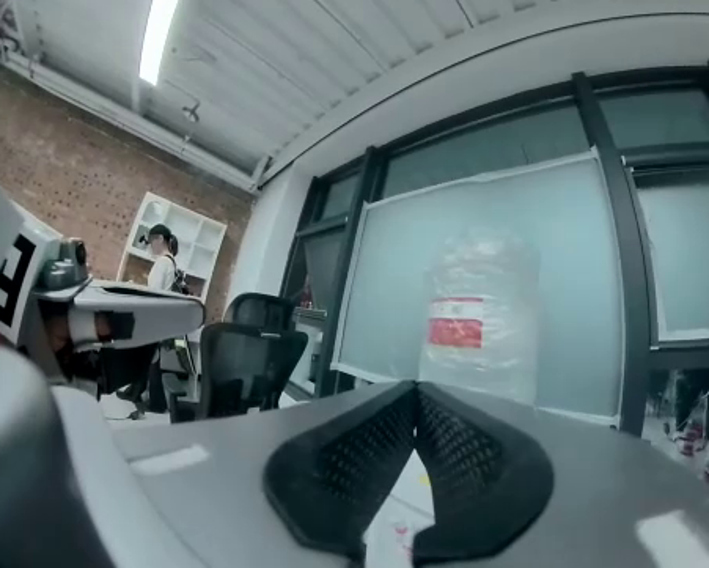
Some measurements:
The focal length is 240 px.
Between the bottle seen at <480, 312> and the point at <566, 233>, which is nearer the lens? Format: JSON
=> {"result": "bottle seen at <480, 312>"}
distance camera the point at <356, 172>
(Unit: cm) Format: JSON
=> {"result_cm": 217.7}
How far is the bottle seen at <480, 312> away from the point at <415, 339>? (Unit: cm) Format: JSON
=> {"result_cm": 88.0}
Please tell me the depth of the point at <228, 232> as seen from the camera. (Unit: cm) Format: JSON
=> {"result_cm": 296.5}
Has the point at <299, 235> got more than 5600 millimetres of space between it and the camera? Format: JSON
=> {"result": false}
